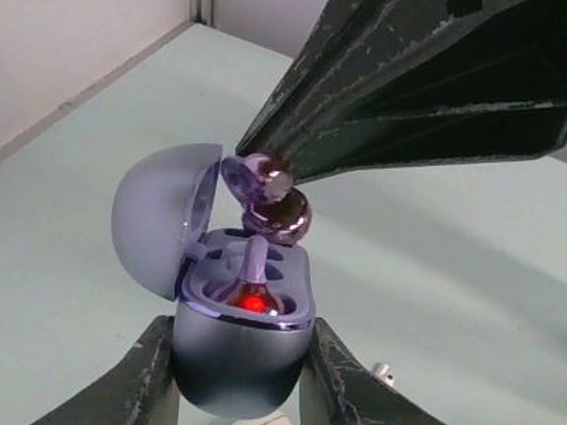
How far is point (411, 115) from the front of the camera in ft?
0.470

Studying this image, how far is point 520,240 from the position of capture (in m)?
0.636

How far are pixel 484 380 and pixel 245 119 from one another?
0.392 meters

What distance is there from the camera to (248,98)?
75.8cm

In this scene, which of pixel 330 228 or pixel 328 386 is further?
pixel 330 228

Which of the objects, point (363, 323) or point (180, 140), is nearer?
point (363, 323)

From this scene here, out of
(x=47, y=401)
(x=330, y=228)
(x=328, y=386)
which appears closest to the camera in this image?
(x=328, y=386)

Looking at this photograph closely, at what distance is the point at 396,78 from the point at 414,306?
0.444 metres

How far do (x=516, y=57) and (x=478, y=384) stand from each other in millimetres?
423

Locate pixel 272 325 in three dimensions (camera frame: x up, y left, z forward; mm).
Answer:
(-21, 2, 110)

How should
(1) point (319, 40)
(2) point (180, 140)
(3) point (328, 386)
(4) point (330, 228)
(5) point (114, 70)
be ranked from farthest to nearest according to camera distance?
1. (5) point (114, 70)
2. (2) point (180, 140)
3. (4) point (330, 228)
4. (1) point (319, 40)
5. (3) point (328, 386)

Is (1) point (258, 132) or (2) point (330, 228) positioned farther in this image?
(2) point (330, 228)

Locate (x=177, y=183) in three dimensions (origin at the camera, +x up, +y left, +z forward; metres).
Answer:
(0.005, 0.020, 0.117)

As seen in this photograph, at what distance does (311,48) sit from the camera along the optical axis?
0.462 feet

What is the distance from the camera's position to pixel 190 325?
112mm

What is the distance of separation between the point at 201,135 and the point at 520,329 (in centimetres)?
38.8

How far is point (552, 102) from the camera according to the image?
139 mm

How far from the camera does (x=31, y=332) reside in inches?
19.18

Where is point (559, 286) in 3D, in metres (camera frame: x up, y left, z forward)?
(-0.072, -0.264, 0.595)

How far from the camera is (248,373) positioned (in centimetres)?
11.3

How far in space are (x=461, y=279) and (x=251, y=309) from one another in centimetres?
50.9

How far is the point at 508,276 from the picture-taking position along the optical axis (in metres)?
0.596

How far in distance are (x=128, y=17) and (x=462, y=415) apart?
596 millimetres
